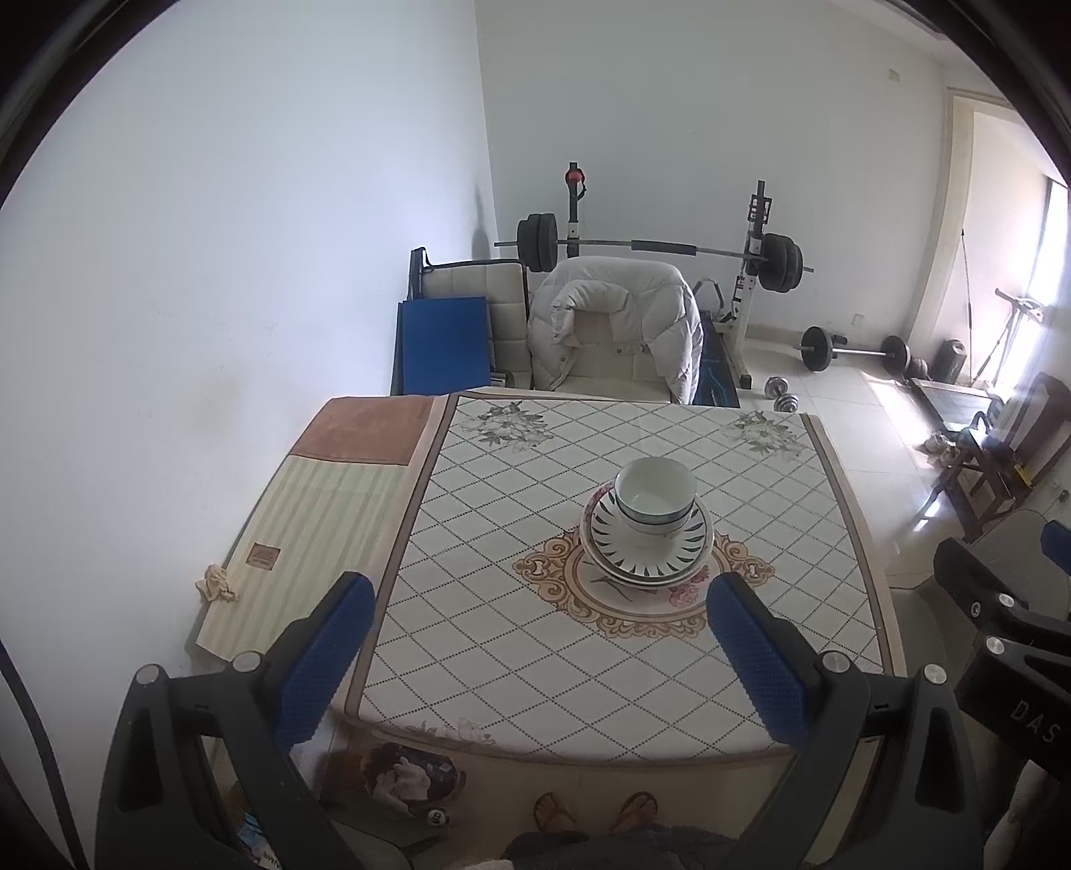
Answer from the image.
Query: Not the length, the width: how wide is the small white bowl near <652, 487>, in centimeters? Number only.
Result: 11.2
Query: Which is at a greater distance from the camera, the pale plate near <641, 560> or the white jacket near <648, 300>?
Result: white jacket
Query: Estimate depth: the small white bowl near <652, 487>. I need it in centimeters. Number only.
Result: 57.6
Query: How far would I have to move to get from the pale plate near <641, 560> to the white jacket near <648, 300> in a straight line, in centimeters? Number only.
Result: 91.9
